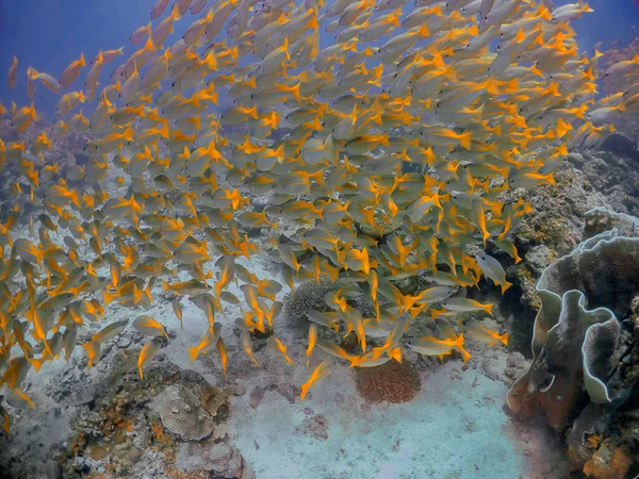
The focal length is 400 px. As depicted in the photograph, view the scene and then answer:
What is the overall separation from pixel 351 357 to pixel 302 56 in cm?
365

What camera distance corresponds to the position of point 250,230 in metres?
7.56

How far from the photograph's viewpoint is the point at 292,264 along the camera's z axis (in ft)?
12.8

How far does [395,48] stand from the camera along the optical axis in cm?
465

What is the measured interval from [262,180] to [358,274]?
135 cm

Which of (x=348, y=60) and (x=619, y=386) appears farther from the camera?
(x=348, y=60)

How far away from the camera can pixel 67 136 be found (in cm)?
1620

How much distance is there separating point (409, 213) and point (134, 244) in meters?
6.12

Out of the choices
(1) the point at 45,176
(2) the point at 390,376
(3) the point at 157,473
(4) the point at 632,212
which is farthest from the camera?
(4) the point at 632,212

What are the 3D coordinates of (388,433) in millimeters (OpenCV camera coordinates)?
(706, 1997, 4152)

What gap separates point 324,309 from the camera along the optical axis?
505cm

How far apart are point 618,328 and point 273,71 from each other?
402 cm

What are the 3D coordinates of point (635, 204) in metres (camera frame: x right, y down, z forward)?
(7.12, -0.78, 9.12)

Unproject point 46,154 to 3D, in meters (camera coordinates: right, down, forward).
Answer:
(-9.60, -2.98, 14.20)

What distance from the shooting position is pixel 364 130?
413 cm

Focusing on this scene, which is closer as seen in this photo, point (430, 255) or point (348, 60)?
point (430, 255)

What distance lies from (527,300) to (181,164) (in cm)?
406

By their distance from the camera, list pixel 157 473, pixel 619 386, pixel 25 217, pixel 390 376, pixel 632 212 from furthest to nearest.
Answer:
pixel 25 217 → pixel 632 212 → pixel 390 376 → pixel 157 473 → pixel 619 386

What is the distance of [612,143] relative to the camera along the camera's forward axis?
1162 cm

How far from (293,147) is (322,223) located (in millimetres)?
837

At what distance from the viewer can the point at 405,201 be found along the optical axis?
13.1 feet

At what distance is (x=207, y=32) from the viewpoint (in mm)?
5172

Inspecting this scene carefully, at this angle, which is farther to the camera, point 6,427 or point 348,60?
point 348,60
